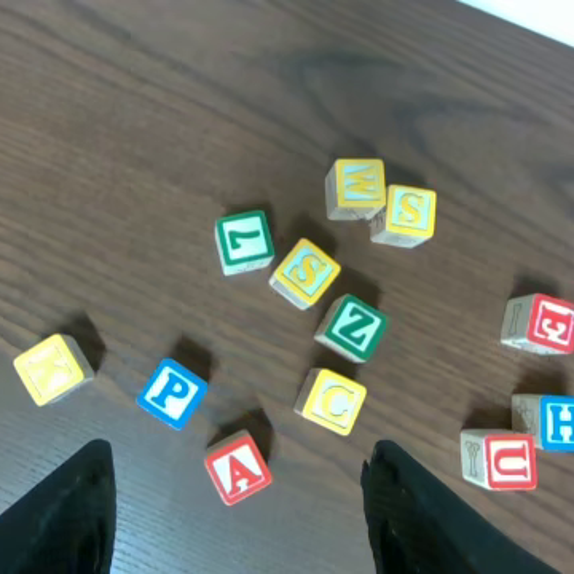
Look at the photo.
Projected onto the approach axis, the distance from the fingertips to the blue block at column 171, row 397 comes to 16.4 cm.
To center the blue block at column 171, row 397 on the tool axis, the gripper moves 3.6 cm left and 11.2 cm down.
